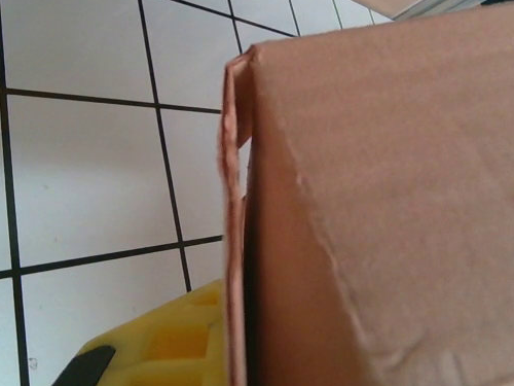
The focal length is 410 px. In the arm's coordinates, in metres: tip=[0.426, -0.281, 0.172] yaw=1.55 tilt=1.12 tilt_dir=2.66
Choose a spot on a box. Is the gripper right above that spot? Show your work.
Box: at (400, 232)
Where the gripper would land: (32, 334)
Error right in the picture ≈ -0.018 m (as if seen from straight overhead; perspective puts the point's pixel right of the landing spot)
Error up in the picture ≈ 0.003 m
Picture right, in the arm's axes = (cos(yaw), sin(yaw)) = (cos(1.55), sin(1.55)) = (0.021, 1.000)
Picture up, in the arm's axes = (-sin(yaw), cos(yaw)) = (-1.000, 0.021)
Move = error right × picture right + error up × picture up = -0.018 × (0.021, 1.000) + 0.003 × (-1.000, 0.021) = (-0.003, -0.018) m
New position = tip + move = (0.426, -0.281) + (-0.003, -0.018) = (0.423, -0.299) m
Length of the move = √((-0.003)² + (-0.018)²) = 0.018 m
Lined up (within 0.02 m)? 0.018 < 0.02, so yes
